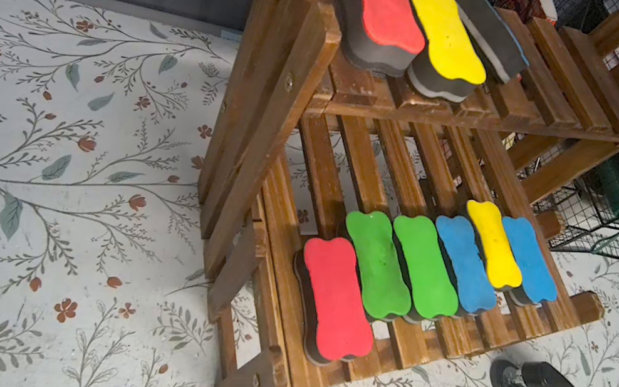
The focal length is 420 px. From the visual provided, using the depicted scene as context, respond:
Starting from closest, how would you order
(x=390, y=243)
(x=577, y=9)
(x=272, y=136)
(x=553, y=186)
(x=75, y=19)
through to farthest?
(x=272, y=136) < (x=390, y=243) < (x=553, y=186) < (x=75, y=19) < (x=577, y=9)

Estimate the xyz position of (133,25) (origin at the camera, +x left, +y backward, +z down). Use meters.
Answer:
(0.207, -0.504, -0.188)

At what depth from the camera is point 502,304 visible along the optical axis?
36.8cm

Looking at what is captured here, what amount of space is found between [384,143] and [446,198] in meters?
0.070

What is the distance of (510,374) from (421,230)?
0.279m

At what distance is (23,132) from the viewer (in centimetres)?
40.5

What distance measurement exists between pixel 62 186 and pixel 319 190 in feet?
0.816

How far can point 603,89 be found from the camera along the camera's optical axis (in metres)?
0.314

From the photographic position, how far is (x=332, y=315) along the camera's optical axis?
0.251 metres

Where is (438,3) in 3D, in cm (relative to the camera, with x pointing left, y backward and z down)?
(-7.2, -22.5, -9.9)

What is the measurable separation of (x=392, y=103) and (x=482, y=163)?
232 millimetres

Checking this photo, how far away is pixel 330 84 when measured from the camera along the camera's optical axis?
0.201 m

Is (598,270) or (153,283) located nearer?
(153,283)

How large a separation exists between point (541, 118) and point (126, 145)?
14.85 inches

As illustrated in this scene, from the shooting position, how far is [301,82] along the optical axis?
192mm

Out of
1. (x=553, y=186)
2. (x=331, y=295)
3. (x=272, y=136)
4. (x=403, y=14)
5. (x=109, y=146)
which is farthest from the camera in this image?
(x=109, y=146)

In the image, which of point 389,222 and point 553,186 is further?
point 553,186

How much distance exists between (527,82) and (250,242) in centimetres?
21.2

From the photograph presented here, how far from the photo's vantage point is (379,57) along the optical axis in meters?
0.202

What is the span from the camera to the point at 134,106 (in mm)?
459

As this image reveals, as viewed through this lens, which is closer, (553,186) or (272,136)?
(272,136)

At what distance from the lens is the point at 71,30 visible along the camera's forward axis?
0.469 m

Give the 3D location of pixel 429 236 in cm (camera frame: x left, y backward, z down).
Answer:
(-8.9, -30.8, 2.9)
